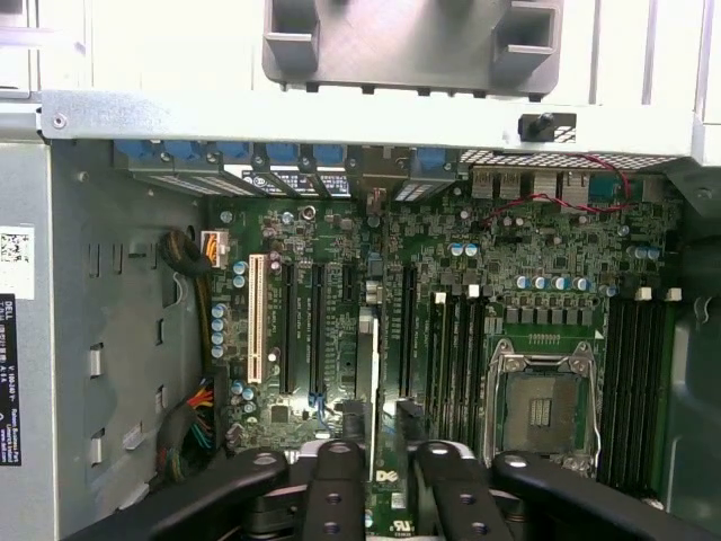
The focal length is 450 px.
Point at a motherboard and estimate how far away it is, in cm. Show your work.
Location: (469, 304)
Edge pixels: (229, 375), (669, 330)
Size in the image = √((669 - 229)² + (375 - 330)²) = 442 px
Actual size ≈ 30.6 cm
Distance from the camera = focal length × actual size / size in the image = 450 × 30.6 / 442 = 31.2 cm
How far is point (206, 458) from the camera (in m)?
0.278
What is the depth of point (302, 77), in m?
0.310
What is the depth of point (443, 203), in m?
0.300
